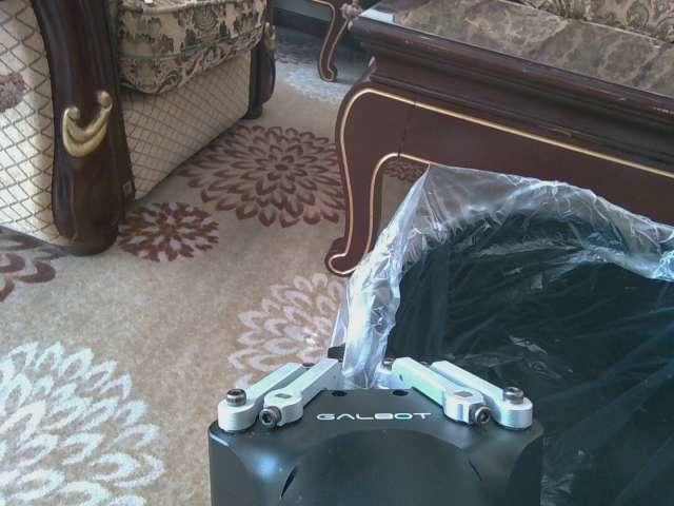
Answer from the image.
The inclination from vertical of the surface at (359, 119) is 2°.
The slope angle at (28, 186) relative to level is 75°.
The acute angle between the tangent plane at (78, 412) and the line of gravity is 90°.
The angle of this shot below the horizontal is 39°.
